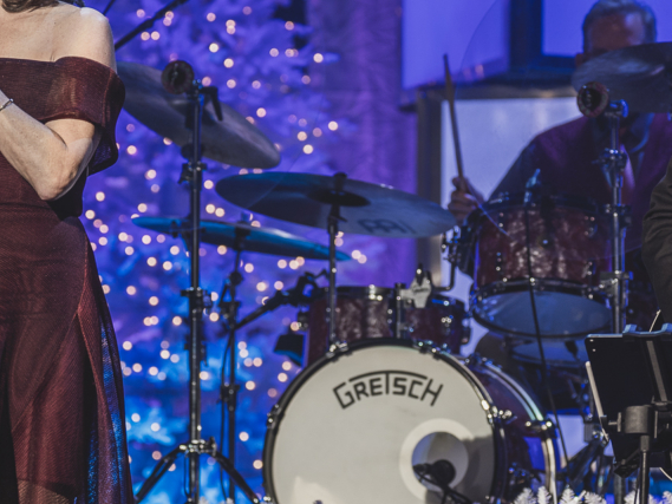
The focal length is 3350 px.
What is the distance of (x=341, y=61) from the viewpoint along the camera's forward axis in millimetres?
19929

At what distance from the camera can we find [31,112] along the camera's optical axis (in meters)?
5.77

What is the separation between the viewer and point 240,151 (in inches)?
493

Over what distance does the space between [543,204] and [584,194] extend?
905 millimetres

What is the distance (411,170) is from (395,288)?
743 centimetres

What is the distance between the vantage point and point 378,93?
19898mm

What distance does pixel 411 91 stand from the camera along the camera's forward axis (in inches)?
756

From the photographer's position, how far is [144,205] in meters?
18.1

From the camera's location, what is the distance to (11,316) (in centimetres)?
573

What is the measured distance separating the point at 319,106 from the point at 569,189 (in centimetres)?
598

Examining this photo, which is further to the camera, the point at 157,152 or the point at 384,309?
the point at 157,152

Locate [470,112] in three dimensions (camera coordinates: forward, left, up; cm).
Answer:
(1781, -71, 74)

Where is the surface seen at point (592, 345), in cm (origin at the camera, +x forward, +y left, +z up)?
(654, -50, -18)

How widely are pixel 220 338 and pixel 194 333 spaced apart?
3602 millimetres

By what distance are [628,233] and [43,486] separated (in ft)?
23.3

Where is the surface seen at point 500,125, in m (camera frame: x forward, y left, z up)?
(17.62, -0.86, 0.66)

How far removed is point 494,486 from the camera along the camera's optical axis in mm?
11171

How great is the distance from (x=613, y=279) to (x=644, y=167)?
1.61m

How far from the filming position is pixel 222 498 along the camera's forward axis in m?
15.4

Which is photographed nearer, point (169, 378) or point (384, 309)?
point (384, 309)
